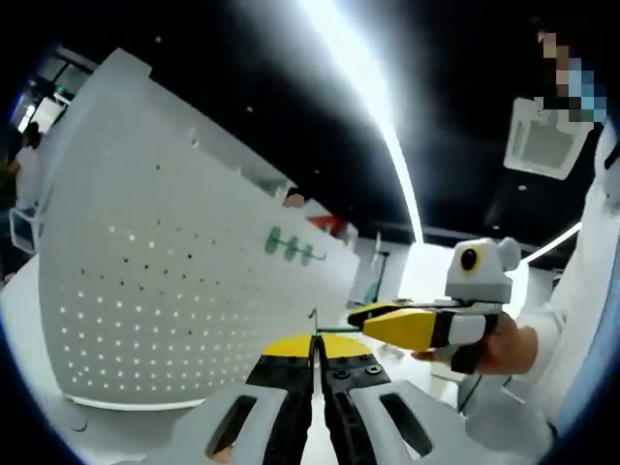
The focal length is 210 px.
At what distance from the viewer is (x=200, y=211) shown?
0.716 ft

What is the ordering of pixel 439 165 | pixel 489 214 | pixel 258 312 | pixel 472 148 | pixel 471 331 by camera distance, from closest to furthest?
pixel 471 331
pixel 258 312
pixel 472 148
pixel 439 165
pixel 489 214

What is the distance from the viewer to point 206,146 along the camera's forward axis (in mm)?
2443

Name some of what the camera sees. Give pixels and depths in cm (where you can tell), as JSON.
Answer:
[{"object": "white tabletop", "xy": [107, 431]}, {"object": "thin green hook assembly", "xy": [339, 330]}, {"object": "white perforated mounting plate", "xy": [165, 291], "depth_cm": 19.0}]

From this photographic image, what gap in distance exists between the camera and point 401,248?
507.8cm

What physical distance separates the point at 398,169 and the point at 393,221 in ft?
7.846

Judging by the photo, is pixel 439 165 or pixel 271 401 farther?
pixel 439 165

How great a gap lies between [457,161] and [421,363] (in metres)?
2.689

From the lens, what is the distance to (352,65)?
1365 millimetres

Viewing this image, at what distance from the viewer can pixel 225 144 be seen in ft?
8.798

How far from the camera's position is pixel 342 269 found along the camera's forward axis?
561 mm

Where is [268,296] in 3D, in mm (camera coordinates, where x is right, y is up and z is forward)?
(-76, -103, 340)

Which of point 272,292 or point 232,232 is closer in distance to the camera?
point 232,232

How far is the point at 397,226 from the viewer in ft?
16.122

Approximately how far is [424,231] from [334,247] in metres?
4.975

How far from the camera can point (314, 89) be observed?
1.921m

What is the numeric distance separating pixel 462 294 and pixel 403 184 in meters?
3.130

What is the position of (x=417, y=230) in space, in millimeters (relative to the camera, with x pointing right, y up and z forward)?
(2461, 166, 4449)
